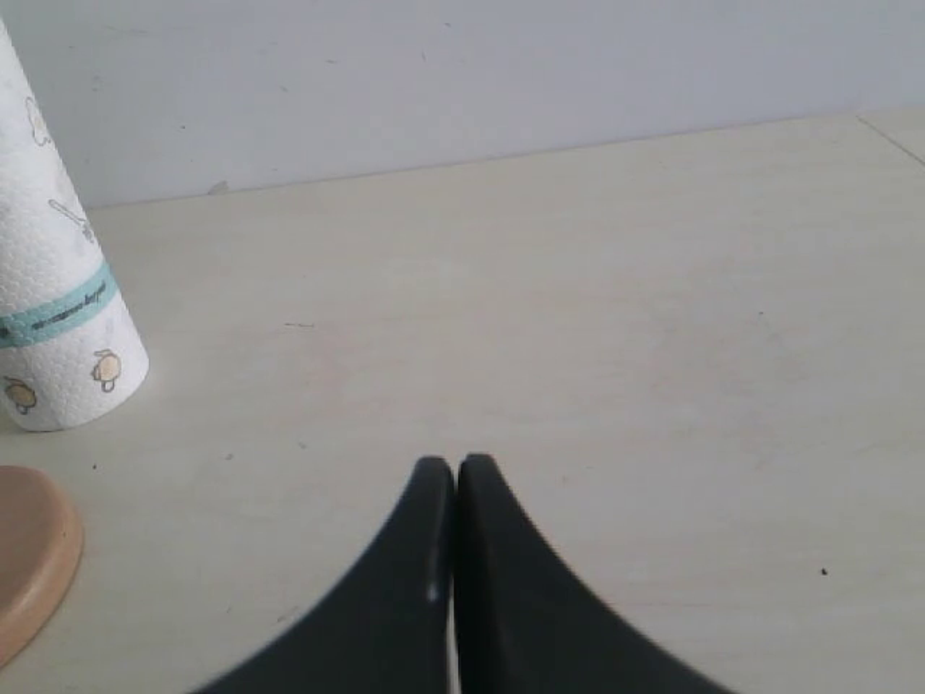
Q1. Give me the side offset to the paper towel roll, measured from the fingertips. Answer in a sentence.
A1. The lateral shift required before the jaws line up with the paper towel roll is 21.2 centimeters to the left.

Q2. Is the paper towel roll still farther away than 20 centimeters along the line the tool tip is pointing? (Y/N)
A2. Y

